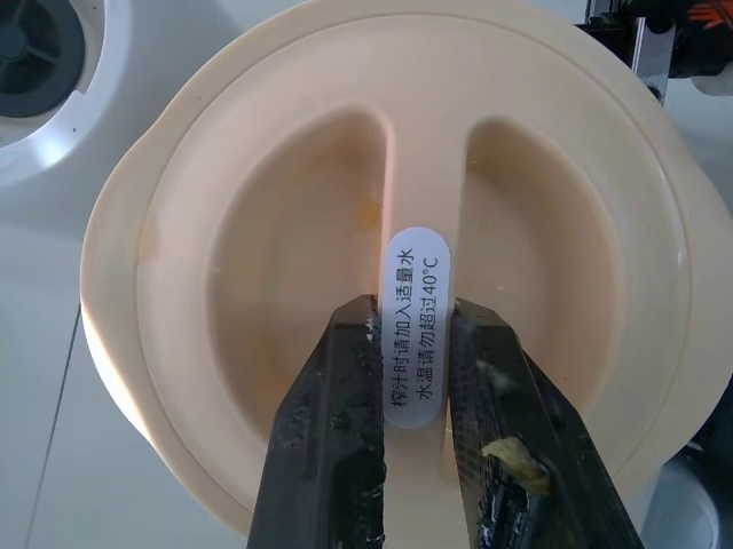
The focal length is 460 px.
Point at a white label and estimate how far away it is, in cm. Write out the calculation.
Position in the image: (418, 254)
Edges: (410, 428), (417, 228)
Apparent span = √((417 - 410)² + (428 - 228)²) = 200 px
True span ≈ 4.1 cm
Distance = focal length · true span / apparent span = 460 · 4.1 / 200 = 9.4 cm
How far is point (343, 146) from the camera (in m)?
0.103
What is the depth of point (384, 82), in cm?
9.5
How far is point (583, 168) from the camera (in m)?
0.098
